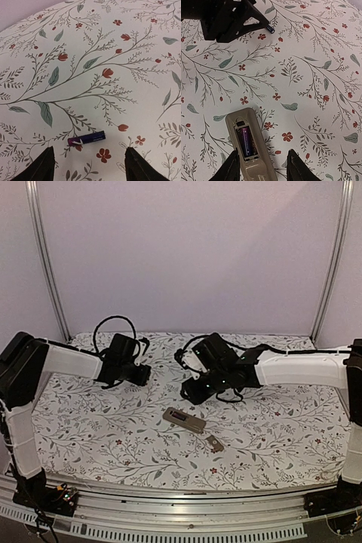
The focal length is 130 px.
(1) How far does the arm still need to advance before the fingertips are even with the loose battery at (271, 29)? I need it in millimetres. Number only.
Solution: 213
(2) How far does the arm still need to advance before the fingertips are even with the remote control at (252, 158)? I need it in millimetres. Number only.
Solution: 48
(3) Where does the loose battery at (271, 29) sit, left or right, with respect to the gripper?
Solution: right
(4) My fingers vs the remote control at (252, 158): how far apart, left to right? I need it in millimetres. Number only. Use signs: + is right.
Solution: -13
